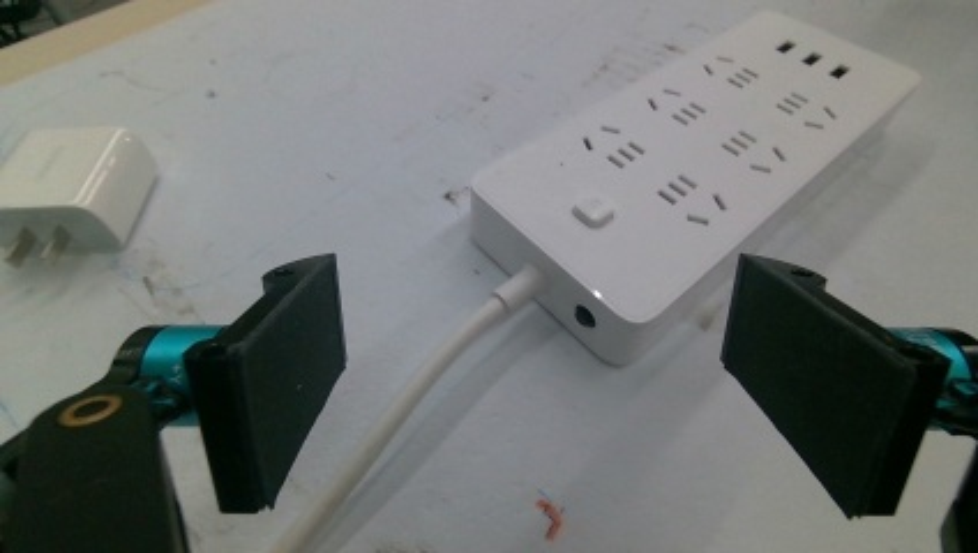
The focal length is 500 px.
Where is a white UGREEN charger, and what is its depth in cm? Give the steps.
Position in the image: (77, 171)
Edges: (75, 130), (80, 252)
Size in pixels = sqrt((80 - 75)**2 + (252 - 130)**2) = 122 px
Real size ~ 5.2 cm
Depth = focal length * real size / size in pixels = 500 * 5.2 / 122 = 21.3 cm
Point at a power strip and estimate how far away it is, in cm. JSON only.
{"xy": [626, 203], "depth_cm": 18.5}
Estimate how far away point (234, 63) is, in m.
0.291
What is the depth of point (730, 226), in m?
0.179
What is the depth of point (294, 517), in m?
0.149
